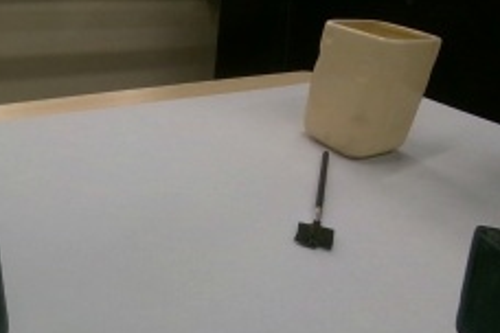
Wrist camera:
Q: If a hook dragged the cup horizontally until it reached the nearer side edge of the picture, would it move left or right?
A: right
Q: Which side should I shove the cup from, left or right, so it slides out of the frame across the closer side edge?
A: left
